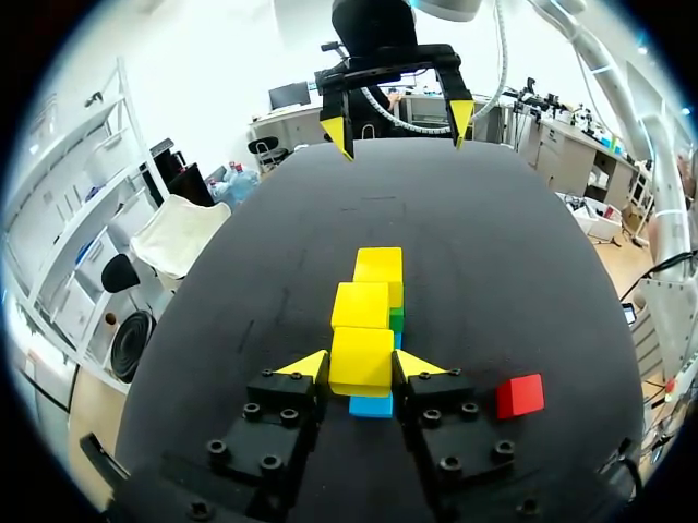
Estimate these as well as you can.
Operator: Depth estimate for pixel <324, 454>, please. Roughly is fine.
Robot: 0.14 m.
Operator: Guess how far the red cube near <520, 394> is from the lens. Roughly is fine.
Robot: 0.12 m.
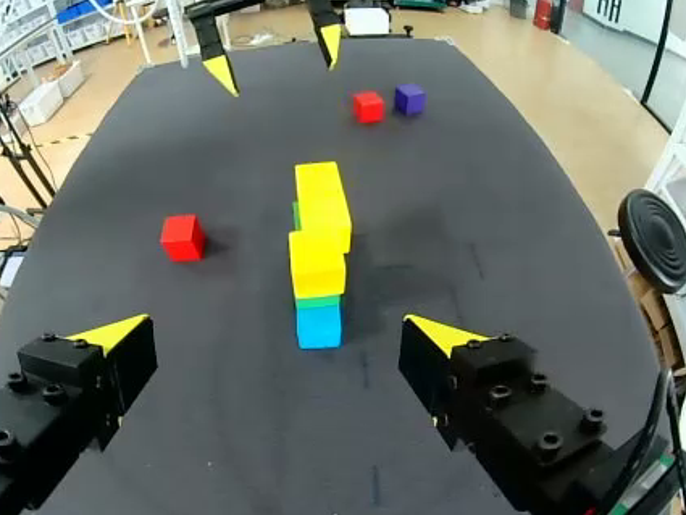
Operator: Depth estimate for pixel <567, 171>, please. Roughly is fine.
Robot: 1.54 m.
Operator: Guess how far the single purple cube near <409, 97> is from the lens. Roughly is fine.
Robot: 0.41 m.
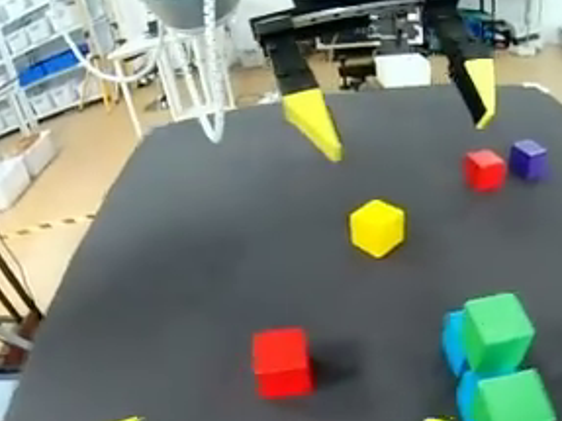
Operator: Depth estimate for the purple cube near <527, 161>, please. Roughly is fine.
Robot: 0.38 m.
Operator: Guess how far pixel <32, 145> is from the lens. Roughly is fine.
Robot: 2.82 m.
